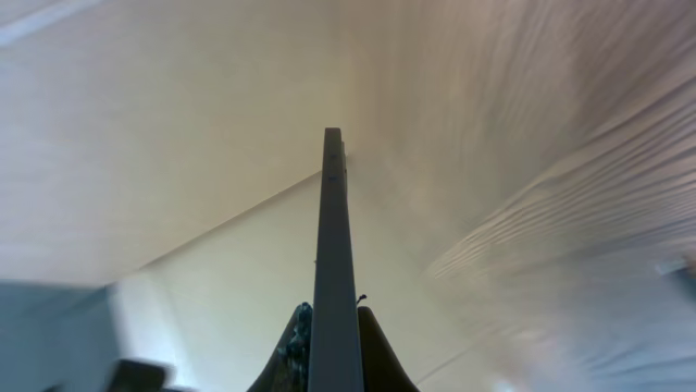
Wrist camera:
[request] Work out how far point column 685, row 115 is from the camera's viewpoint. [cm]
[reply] 19.2 cm
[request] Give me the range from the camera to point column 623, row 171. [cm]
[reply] 24.6 cm
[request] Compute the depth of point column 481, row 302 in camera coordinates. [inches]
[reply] 29.1 in
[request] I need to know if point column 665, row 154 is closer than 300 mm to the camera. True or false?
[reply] True
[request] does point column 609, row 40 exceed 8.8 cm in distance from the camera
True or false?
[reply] True
